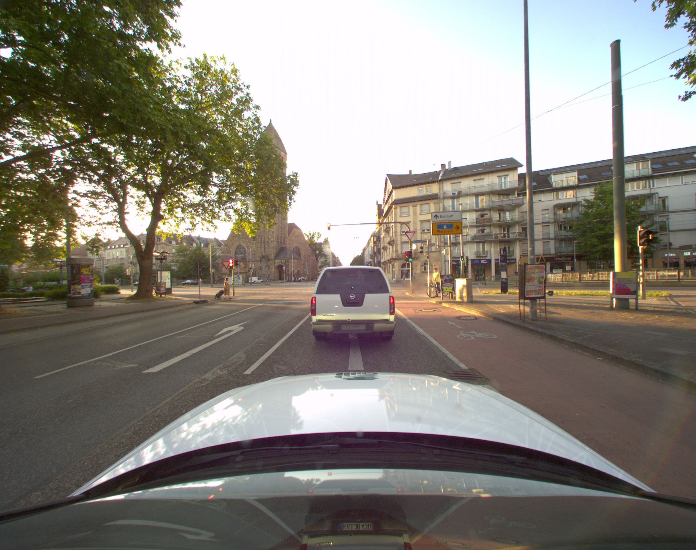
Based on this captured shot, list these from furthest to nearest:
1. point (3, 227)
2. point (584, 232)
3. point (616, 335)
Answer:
point (584, 232) > point (3, 227) > point (616, 335)

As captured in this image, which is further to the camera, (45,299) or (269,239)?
(269,239)

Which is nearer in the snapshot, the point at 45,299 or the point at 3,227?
the point at 3,227

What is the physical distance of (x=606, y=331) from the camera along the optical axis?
220 inches

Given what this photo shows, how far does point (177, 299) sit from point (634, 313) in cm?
2559

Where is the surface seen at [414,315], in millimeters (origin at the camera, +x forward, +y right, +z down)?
(9451, 2220, 1510)

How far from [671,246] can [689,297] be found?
40.6m

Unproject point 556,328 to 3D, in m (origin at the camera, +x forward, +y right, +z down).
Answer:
(6.00, 4.69, 1.25)

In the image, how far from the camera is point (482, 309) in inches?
353

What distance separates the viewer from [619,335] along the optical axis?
5238 millimetres

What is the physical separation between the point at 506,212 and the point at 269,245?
61.0 meters

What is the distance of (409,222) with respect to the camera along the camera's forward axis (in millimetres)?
50272

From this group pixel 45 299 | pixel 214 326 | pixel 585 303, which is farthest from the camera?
pixel 45 299

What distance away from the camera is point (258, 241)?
261 ft

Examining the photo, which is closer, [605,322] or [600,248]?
[605,322]

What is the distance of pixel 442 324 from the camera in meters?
7.57

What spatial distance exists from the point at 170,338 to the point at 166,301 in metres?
14.0

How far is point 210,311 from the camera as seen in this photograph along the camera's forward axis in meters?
12.5

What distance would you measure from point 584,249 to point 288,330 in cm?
4782

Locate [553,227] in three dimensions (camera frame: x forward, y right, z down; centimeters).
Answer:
(4453, 3433, -773)

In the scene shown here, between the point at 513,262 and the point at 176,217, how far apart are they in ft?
166

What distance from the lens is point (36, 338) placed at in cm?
785

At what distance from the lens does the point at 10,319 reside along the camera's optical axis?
10790 mm
